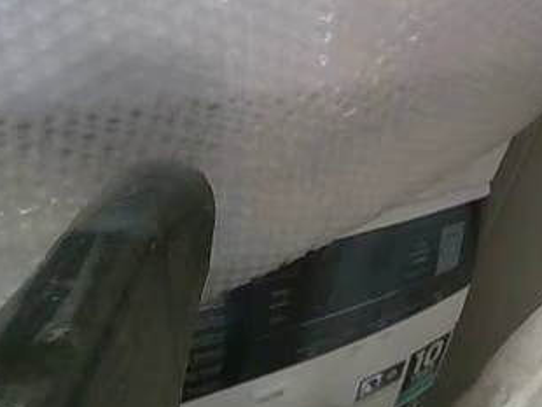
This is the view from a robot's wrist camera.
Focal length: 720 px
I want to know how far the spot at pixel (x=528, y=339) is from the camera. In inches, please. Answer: 20.8
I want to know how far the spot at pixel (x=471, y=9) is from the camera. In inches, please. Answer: 11.1
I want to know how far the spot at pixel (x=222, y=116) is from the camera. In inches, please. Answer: 10.2
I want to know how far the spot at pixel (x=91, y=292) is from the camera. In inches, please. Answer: 2.7
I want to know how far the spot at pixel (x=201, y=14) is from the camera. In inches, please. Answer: 8.9
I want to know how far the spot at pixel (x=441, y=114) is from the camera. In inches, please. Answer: 12.8
